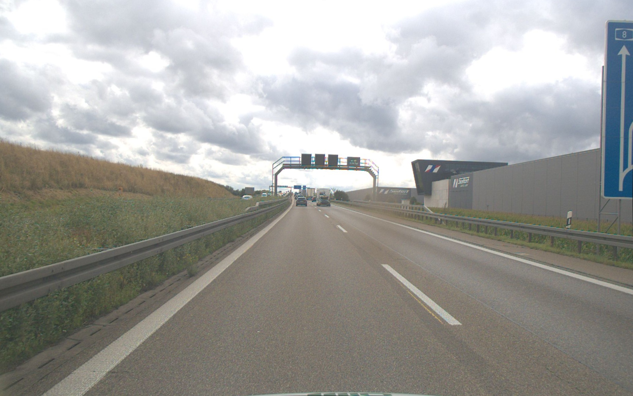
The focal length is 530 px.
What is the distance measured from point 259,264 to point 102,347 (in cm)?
694

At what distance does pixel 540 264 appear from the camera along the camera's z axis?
13.2m

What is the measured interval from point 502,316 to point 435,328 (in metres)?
1.25

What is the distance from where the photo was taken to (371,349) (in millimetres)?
5471

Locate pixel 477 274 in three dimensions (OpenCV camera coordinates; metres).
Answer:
(3.33, 1.61, 11.35)

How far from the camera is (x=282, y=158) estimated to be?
7346 cm

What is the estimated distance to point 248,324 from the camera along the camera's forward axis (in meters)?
6.55

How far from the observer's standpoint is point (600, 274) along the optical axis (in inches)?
463

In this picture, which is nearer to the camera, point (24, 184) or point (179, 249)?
point (179, 249)

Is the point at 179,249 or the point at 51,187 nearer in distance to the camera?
the point at 179,249

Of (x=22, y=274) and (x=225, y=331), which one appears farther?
(x=225, y=331)

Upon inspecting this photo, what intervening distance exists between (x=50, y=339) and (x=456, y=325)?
4.60m

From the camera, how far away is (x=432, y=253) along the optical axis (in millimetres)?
15451

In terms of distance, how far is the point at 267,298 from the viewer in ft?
27.2

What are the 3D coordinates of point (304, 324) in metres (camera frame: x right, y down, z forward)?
(-0.21, 1.52, 6.56)

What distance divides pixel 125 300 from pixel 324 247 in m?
9.71

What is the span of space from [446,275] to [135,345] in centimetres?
708

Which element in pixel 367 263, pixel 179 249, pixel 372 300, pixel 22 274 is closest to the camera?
pixel 22 274

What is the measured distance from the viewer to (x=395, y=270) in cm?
1170

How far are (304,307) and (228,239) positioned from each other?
10699mm

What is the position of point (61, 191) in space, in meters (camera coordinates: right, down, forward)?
(-25.29, -0.30, 51.70)

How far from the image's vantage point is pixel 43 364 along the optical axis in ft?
16.6

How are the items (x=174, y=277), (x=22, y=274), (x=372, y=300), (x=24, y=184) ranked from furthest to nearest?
1. (x=24, y=184)
2. (x=174, y=277)
3. (x=372, y=300)
4. (x=22, y=274)
